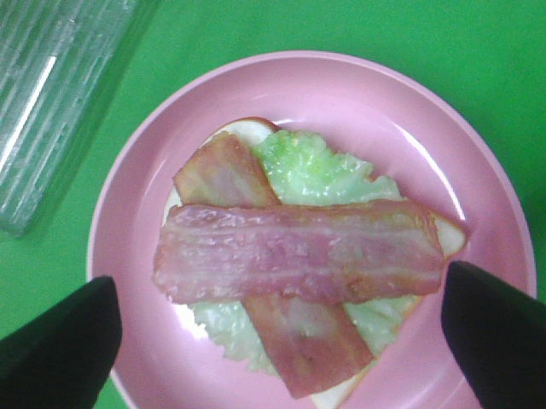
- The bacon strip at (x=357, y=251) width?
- I'd estimate 1.6 in.
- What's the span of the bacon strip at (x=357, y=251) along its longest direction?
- Around 5.2 in long.
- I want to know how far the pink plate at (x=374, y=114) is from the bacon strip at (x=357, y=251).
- Around 2.7 in, point to point.
